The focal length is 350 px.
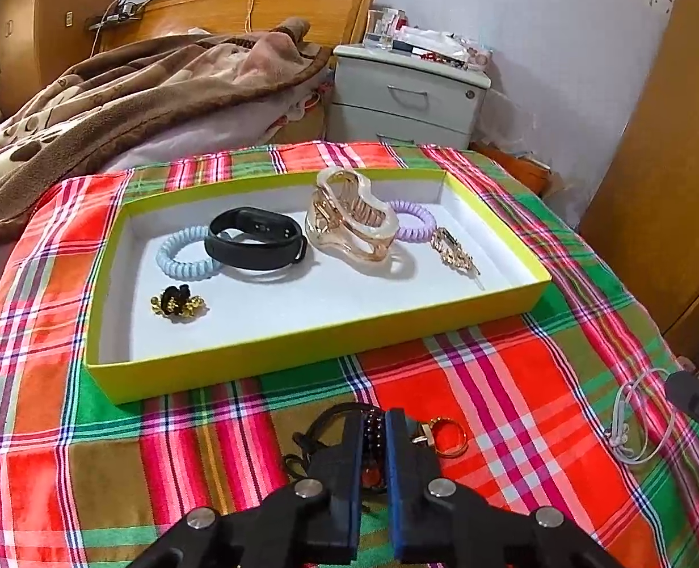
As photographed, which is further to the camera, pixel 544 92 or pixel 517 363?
pixel 544 92

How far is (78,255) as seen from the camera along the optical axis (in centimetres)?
22.0

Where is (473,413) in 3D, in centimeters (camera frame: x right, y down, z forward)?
(6.6, 6.8, 16.8)

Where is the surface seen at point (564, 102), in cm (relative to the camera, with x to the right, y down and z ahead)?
(79.1, -72.8, 101.7)

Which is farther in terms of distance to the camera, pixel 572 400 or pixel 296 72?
pixel 296 72

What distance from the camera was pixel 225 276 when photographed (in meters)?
0.216

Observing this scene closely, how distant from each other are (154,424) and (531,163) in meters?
1.277

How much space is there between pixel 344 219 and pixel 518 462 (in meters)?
0.176

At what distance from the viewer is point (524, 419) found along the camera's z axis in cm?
16.8

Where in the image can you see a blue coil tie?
[182,268]

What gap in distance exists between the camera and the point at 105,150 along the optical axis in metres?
0.391

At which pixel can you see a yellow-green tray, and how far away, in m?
[316,336], 0.161 m

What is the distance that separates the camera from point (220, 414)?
0.493ft

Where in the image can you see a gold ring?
[449, 436]

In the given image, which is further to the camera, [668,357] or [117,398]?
[668,357]

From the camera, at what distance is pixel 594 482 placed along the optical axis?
13.9 cm

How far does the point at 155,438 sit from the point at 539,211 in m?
0.404

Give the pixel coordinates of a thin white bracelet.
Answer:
(634, 421)

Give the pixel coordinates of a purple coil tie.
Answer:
[415, 220]

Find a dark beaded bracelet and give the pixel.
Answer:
(373, 438)

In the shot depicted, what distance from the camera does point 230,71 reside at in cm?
81.8

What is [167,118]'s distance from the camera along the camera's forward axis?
46.5cm

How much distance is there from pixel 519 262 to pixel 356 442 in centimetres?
20.1
